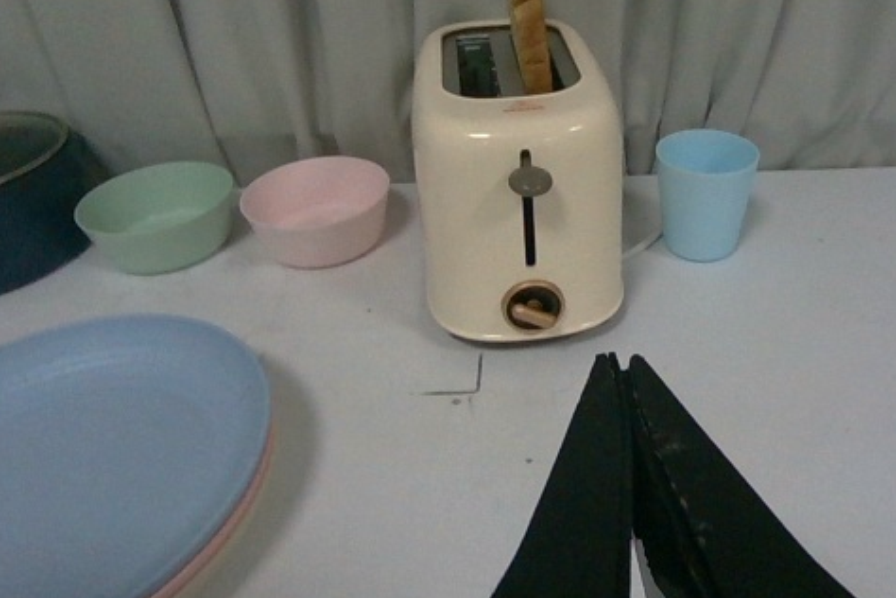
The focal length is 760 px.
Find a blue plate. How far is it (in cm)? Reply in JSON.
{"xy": [93, 447], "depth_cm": 42.7}
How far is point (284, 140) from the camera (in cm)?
66.8
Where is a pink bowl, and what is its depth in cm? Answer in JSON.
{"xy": [314, 211], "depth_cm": 64.9}
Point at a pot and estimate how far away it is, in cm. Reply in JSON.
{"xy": [4, 180], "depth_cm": 54.8}
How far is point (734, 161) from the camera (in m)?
0.580
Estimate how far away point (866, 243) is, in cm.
59.7
